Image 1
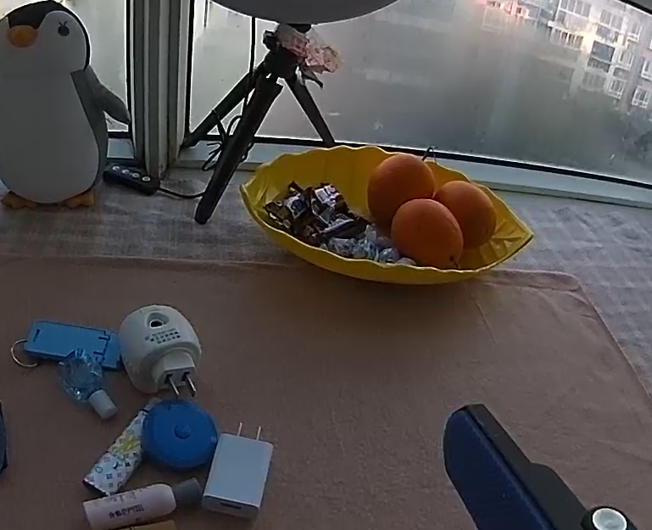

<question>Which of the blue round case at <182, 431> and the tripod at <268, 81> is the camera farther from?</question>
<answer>tripod</answer>
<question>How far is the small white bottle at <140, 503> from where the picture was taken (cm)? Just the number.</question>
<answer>26.4</answer>
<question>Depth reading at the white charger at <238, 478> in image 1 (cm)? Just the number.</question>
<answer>29.0</answer>
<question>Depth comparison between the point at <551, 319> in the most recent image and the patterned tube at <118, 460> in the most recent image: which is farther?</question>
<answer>point at <551, 319> in the most recent image</answer>
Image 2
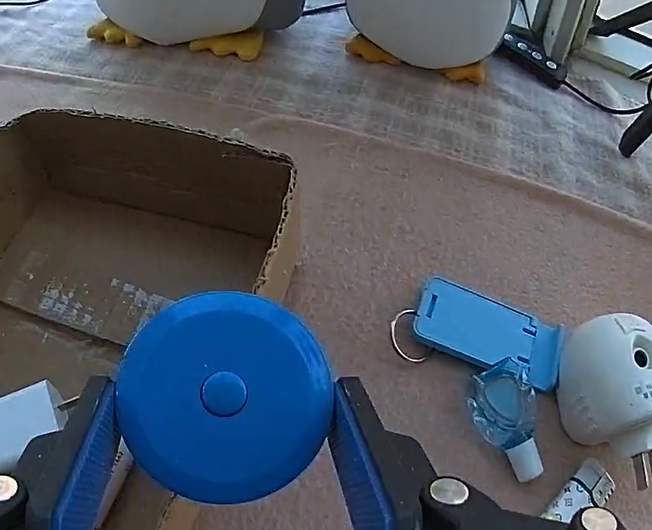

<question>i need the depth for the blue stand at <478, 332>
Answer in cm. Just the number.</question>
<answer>24.1</answer>
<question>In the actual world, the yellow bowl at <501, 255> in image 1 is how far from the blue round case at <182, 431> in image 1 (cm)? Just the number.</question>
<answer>36.3</answer>
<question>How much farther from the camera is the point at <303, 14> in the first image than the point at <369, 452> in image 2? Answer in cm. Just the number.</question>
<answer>32.1</answer>
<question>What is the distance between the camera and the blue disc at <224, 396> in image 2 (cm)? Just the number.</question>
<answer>10.5</answer>
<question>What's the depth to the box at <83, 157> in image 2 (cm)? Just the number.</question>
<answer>25.4</answer>
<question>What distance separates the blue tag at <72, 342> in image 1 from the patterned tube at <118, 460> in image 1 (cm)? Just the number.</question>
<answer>11.2</answer>
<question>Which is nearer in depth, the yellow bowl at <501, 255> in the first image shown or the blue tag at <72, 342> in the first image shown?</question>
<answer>blue tag</answer>
